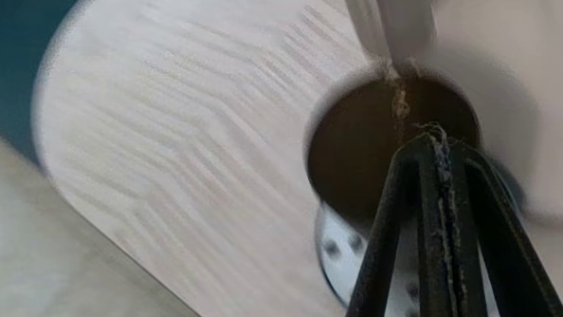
Question: How far off is point (64, 96) from whoever took this picture (inches)?
Answer: 21.8 inches

Question: Is point (256, 285) less than 33 inches away from where the picture was taken? Reply YES or NO.
Answer: YES

Question: Point (109, 63) is it farther from camera than point (111, 261)? Reply YES or NO.
Answer: NO

Question: What's the depth to point (20, 265) (inches)?
Answer: 59.1 inches

Question: Which of point (150, 315) or point (197, 278) is the shorter distance from the camera?
Answer: point (197, 278)

Question: How much is the distance from point (256, 285) to point (111, 261) (inches)?
Answer: 42.3 inches

Question: How far apart are point (20, 265) and point (64, 96) in real space, point to point (inches)?
Answer: 42.4 inches

